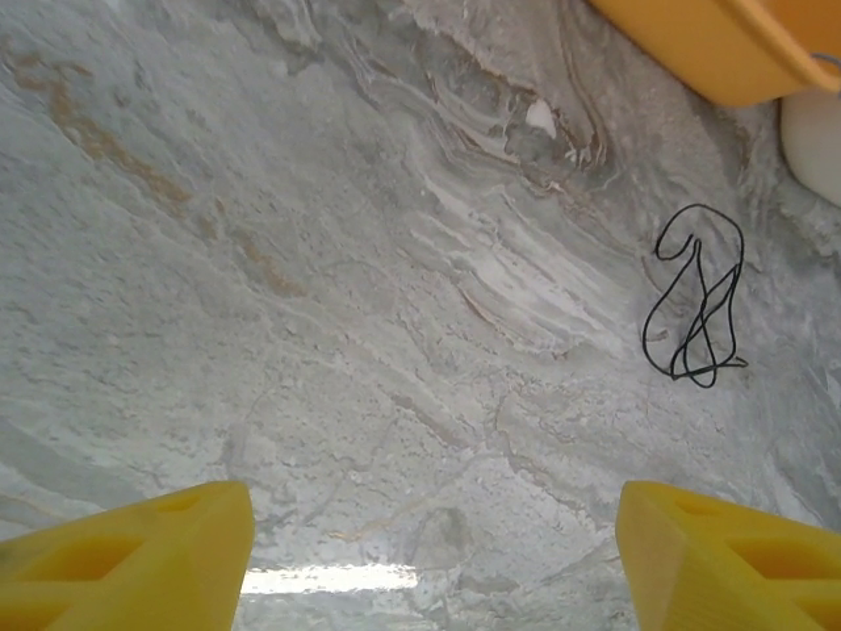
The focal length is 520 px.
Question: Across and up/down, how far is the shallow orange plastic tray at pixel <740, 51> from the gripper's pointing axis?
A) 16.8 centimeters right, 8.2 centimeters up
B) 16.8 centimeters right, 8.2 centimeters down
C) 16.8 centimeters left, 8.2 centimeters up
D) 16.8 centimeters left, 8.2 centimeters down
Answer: A

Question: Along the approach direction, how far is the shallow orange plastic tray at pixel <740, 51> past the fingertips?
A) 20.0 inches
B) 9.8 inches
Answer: B

